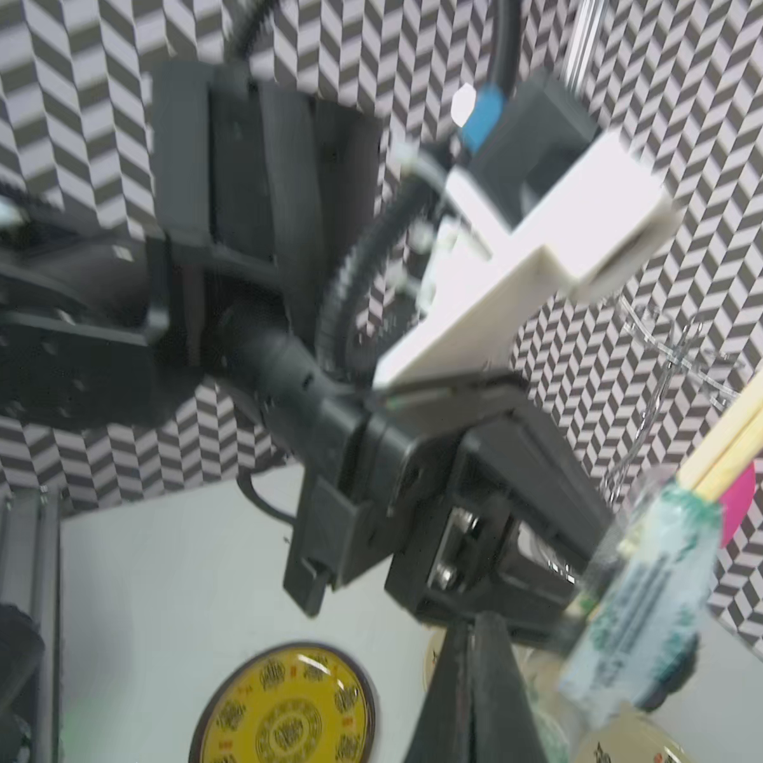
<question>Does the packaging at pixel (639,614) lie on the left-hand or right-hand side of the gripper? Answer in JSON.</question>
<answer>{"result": "right"}</answer>
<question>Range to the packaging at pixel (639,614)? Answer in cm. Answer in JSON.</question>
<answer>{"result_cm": 9.5}</answer>
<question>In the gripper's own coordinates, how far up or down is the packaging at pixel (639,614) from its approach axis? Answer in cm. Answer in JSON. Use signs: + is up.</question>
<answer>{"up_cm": 0.5}</answer>
